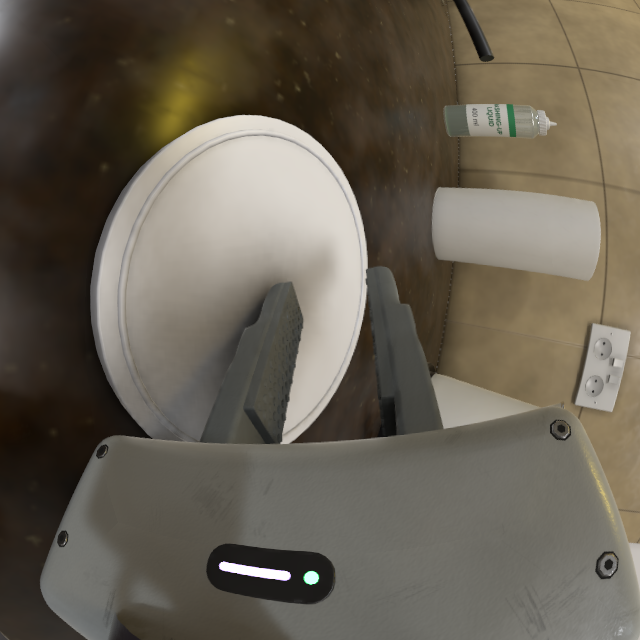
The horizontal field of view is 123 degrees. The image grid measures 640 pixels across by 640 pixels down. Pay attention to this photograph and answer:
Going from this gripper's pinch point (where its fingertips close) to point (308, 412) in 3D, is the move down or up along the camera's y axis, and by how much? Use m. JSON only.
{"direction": "down", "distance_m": 0.075}

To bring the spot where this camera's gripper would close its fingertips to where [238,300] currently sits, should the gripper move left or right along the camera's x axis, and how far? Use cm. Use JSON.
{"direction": "left", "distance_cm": 4.0}

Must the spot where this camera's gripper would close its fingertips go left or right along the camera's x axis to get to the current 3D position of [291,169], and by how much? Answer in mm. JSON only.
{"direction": "left", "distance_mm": 20}

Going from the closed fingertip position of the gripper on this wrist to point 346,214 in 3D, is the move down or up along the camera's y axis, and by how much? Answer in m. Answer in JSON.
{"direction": "up", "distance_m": 0.046}

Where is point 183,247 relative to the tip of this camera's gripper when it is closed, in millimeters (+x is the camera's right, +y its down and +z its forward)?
(-54, -7, -51)

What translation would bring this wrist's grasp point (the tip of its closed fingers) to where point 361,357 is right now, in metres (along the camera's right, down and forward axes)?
(0.028, 0.050, 0.105)

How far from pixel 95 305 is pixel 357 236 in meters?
0.156

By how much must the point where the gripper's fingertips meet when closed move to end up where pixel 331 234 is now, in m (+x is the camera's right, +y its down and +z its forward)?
(0.000, -0.030, 0.019)

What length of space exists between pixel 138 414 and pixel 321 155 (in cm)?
14.9

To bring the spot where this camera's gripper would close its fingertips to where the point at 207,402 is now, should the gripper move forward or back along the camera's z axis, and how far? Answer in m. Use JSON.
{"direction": "back", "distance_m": 0.032}

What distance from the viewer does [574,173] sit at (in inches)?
14.25

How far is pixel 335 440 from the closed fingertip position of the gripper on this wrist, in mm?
153

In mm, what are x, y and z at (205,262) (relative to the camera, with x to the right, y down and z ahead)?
(-42, -21, 103)

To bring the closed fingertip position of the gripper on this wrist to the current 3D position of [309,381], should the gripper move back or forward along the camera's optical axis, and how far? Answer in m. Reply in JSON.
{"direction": "forward", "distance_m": 0.026}

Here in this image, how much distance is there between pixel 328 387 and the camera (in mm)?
190

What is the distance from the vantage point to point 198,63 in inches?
3.37

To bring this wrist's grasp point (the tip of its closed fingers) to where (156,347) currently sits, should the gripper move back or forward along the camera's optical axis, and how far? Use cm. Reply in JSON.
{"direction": "back", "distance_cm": 5.3}

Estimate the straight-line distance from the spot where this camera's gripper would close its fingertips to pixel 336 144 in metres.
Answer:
0.100

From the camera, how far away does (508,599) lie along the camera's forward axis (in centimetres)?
2.0

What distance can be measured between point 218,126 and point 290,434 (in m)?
0.157
